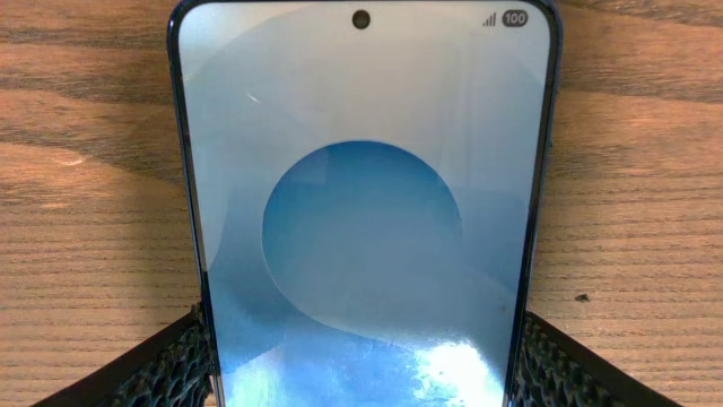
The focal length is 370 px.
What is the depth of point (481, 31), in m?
0.069
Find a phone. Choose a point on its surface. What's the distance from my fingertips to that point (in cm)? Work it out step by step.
Where the fingertips would meet: at (360, 333), depth ≈ 9.5 cm
Phone: at (365, 106), depth ≈ 7.3 cm
Forward = object depth − fingertip depth = 7.3 − 9.5 = -2.2 cm
Right of the fingertips ≈ 0.1 cm
Down from the fingertips ≈ -5.3 cm
Straight-line distance = √(forward² + right² + down²) = √((-2.2)² + 0.1² + (-5.3)²) = 5.7 cm
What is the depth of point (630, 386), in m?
0.060
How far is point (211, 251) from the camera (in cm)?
8.2
